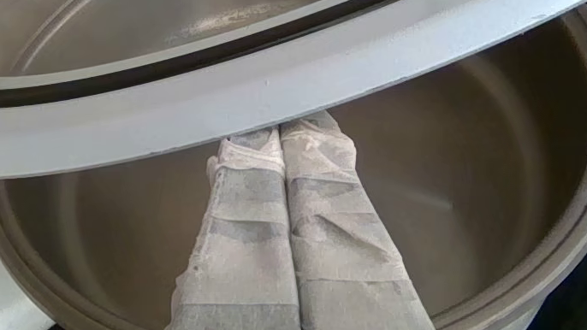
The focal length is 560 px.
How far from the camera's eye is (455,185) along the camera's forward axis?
1.196 ft

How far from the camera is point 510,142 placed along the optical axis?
13.71 inches

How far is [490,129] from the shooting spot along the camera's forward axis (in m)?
0.360

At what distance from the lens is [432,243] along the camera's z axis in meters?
0.348

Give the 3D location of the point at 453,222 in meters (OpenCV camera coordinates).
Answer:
(0.097, 0.035, 0.353)

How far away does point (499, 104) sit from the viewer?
1.176 ft

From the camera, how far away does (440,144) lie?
1.240 feet

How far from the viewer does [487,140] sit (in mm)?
360

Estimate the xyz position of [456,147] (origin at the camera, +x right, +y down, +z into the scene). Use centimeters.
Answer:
(10.5, -1.2, 37.2)

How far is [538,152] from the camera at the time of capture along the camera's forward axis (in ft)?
1.079

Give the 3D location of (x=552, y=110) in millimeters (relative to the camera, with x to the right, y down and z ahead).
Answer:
(138, -30, 313)

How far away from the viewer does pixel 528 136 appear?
1.110 ft
